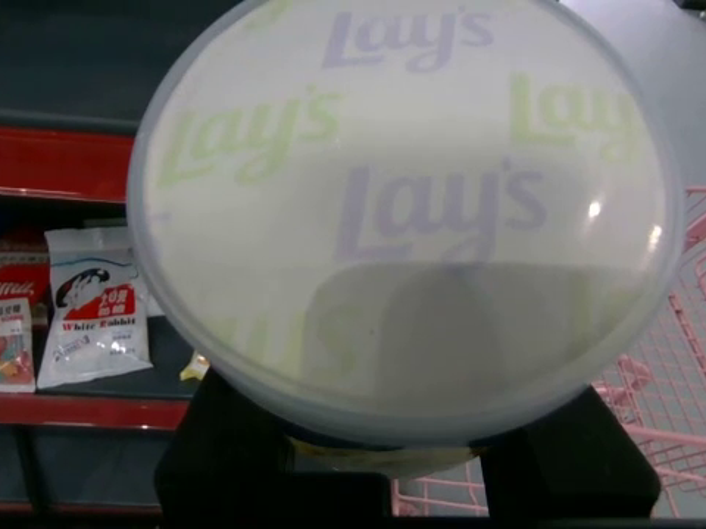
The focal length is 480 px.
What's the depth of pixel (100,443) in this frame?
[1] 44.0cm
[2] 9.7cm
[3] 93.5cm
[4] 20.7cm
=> 3
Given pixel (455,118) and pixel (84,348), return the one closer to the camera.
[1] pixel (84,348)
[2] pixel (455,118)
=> 2
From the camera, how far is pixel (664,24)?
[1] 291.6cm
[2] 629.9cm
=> 1
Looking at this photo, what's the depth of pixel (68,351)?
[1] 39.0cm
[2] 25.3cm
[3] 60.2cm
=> 3
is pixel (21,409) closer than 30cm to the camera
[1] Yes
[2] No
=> 2
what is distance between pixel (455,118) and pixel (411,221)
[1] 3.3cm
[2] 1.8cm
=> 2
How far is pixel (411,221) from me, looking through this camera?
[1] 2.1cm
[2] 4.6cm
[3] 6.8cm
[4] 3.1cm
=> 3
